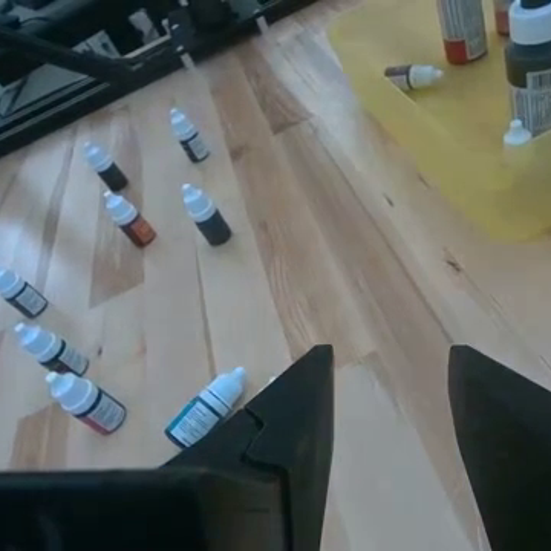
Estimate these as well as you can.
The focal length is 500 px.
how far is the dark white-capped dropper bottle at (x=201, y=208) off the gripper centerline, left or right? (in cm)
10.9 centimeters to the left

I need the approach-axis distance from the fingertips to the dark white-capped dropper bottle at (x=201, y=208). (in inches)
~9.4 inches

